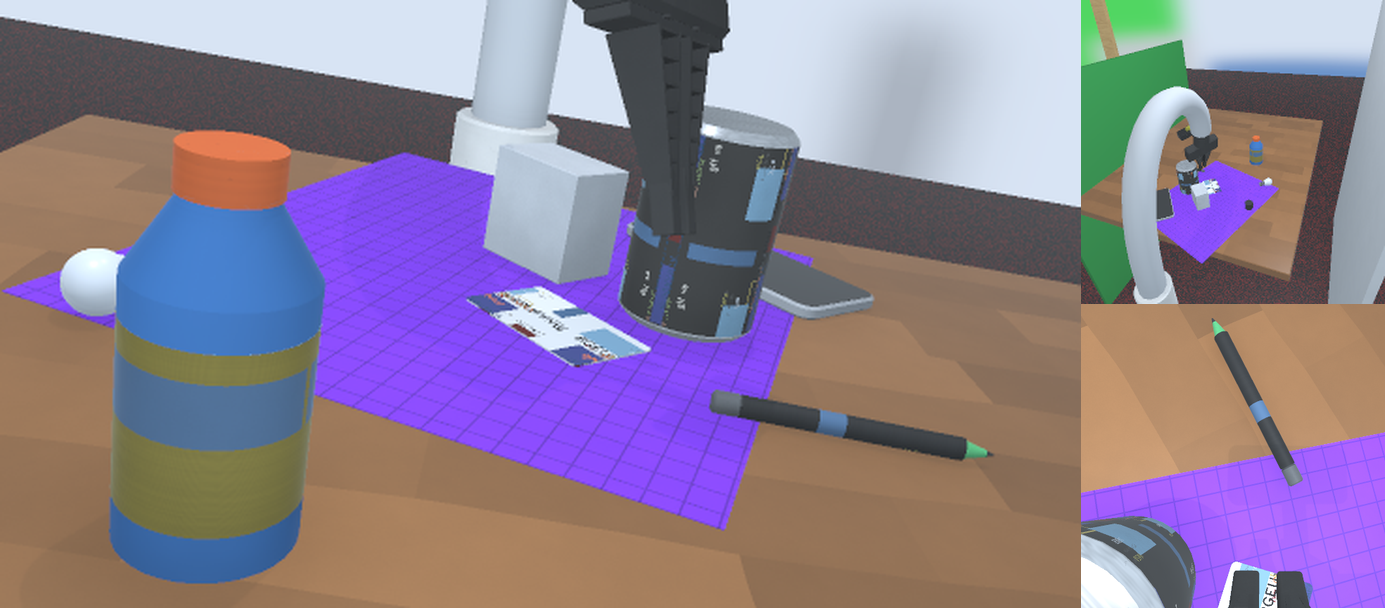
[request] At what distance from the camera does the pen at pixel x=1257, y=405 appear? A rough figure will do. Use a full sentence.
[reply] The depth of the pen at pixel x=1257, y=405 is 8 inches.
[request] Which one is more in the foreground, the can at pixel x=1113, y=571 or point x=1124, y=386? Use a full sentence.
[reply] Comparing the can at pixel x=1113, y=571 with point x=1124, y=386, the nearer to the camera is the can at pixel x=1113, y=571.
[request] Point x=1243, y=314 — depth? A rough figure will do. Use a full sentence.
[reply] The camera is separated from point x=1243, y=314 by 9 inches.
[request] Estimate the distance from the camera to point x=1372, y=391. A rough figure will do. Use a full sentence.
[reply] The image puts point x=1372, y=391 at a depth of 8 inches.
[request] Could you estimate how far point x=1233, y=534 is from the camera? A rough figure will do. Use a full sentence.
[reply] The camera's distance to point x=1233, y=534 comes out to 7 inches.
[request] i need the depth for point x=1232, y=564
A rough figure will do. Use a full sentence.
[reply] The estimated depth of point x=1232, y=564 from the camera is 7 inches.
